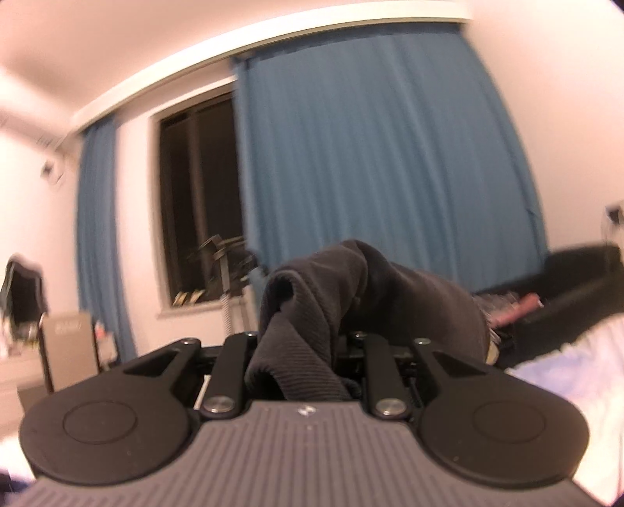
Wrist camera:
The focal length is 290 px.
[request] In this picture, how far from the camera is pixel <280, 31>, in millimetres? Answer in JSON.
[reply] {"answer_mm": 1508}
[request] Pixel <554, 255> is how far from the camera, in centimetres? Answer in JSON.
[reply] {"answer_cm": 115.4}
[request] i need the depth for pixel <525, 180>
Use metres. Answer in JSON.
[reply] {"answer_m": 1.336}
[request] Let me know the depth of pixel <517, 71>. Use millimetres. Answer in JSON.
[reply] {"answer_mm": 1104}
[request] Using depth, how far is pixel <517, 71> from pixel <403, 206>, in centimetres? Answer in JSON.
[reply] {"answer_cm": 114.5}
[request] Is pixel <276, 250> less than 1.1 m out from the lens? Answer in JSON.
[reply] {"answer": false}
